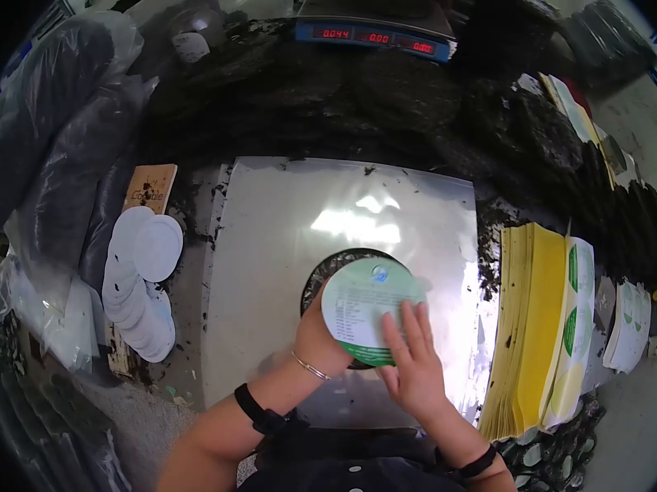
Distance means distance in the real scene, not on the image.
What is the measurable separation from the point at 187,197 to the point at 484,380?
731mm

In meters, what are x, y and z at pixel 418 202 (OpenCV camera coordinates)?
(0.171, -0.085, 0.459)

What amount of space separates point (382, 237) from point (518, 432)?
1.715 feet

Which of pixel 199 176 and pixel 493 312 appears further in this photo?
pixel 199 176

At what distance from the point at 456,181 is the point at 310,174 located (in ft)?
0.971

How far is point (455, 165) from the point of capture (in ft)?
1.315

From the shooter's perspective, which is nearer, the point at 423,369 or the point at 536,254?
the point at 423,369

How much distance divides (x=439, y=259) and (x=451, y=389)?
259 mm

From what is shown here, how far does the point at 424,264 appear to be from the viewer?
1.431 feet

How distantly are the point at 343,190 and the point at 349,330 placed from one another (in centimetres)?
25.3

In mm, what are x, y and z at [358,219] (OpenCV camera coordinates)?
(52, -48, 444)

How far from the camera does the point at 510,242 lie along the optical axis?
0.449 metres

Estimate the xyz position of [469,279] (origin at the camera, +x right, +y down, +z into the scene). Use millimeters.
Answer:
(270, 63, 430)

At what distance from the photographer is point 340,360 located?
0.327 meters

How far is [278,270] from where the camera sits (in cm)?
42.4

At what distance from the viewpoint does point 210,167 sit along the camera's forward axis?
475mm

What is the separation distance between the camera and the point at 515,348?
1.294 feet

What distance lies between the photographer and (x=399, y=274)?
0.349m

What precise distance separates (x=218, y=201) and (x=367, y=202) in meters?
0.287

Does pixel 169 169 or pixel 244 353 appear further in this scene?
pixel 169 169

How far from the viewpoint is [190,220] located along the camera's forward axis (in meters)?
0.457
